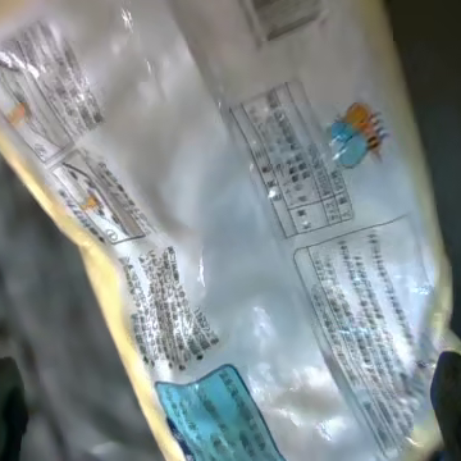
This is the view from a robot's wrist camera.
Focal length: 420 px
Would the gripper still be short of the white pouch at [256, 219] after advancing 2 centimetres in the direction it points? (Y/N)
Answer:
Y.
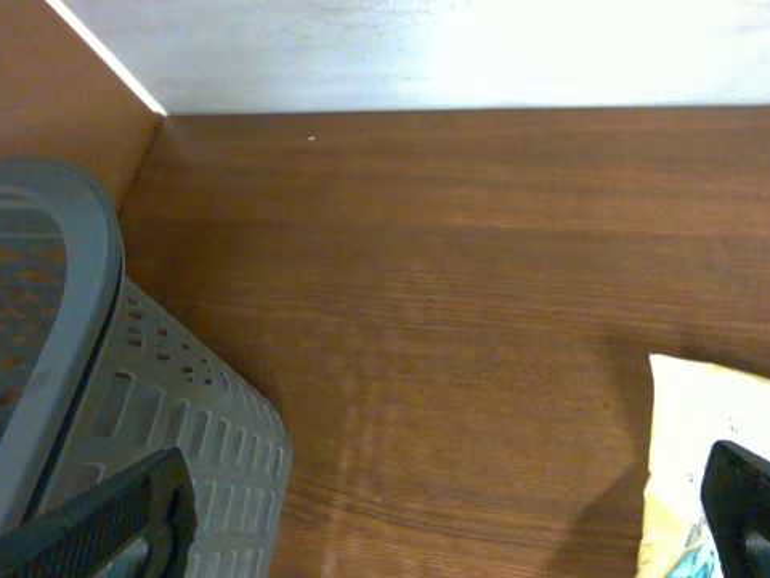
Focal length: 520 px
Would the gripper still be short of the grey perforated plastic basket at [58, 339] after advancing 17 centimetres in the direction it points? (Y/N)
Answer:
N.
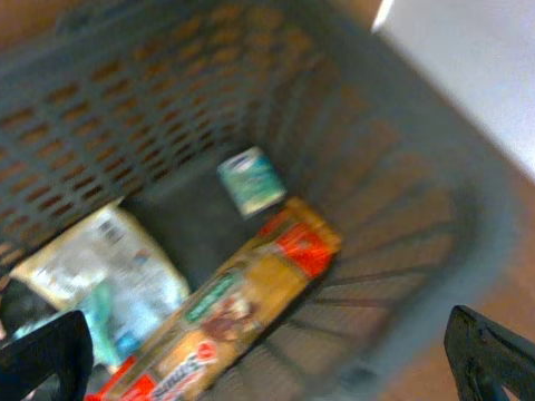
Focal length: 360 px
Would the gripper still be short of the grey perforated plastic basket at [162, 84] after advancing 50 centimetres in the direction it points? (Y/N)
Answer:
N.
